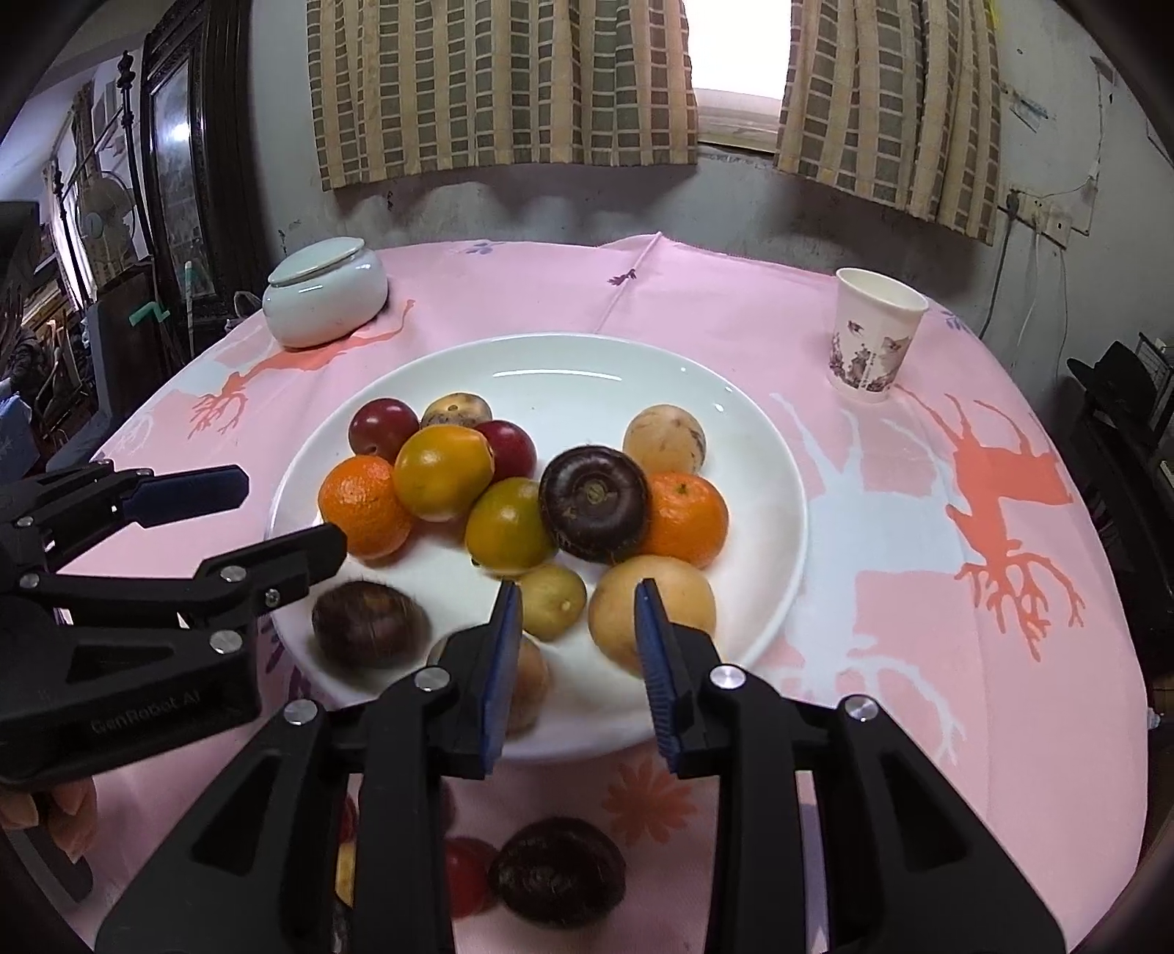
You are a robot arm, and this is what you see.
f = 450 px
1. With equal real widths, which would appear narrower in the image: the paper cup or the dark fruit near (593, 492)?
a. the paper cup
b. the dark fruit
a
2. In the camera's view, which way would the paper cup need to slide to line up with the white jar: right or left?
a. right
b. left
b
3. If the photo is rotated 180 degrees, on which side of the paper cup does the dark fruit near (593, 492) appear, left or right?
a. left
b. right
b
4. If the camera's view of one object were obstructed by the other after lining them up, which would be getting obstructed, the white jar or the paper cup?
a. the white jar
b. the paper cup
a
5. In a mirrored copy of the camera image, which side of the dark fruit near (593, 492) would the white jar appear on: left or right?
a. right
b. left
a
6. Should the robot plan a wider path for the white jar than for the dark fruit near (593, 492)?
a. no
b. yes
b
